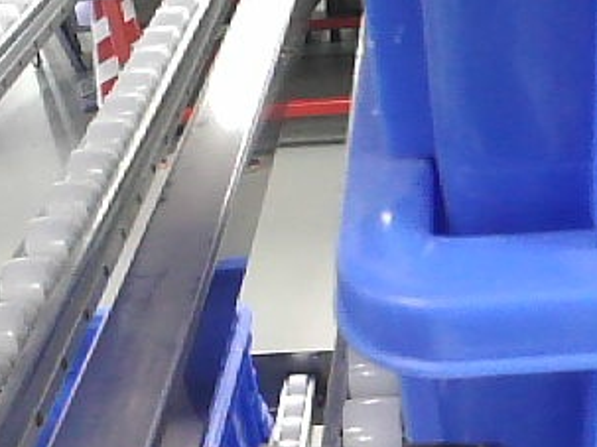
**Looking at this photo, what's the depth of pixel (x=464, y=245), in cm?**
17.5

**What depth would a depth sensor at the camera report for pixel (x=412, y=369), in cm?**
16.8

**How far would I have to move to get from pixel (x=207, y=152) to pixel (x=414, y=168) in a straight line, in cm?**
32.0

